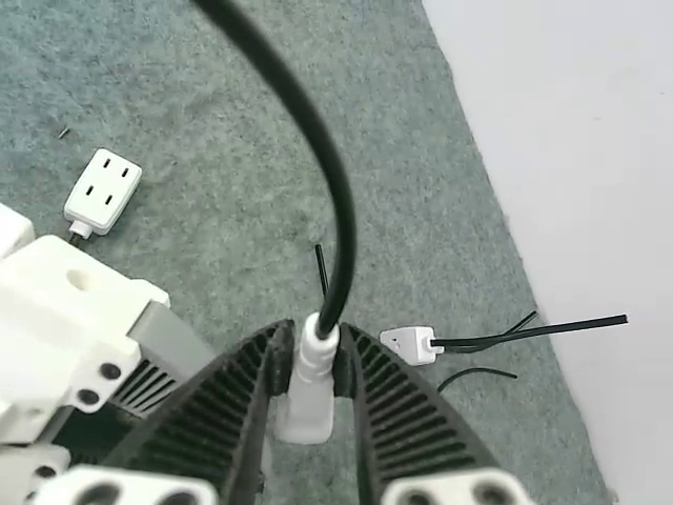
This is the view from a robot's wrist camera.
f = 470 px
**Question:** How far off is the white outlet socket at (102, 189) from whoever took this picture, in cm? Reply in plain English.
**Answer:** The white outlet socket at (102, 189) lies at roughly 30.1 cm from the camera.

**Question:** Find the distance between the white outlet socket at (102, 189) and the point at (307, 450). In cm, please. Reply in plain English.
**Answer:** As the crow flies, the white outlet socket at (102, 189) to the point at (307, 450) is 22.8 cm.

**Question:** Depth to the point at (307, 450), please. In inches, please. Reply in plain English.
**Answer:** From where the picture was taken, the point at (307, 450) is about 13.7 in away.

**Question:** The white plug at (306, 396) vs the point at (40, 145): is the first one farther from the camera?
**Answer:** No.

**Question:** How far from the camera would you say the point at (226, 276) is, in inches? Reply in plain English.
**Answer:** The camera sees the point at (226, 276) at a depth of 13.7 in.

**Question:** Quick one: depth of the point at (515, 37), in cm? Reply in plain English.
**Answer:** The point at (515, 37) is at a depth of 48.1 cm.

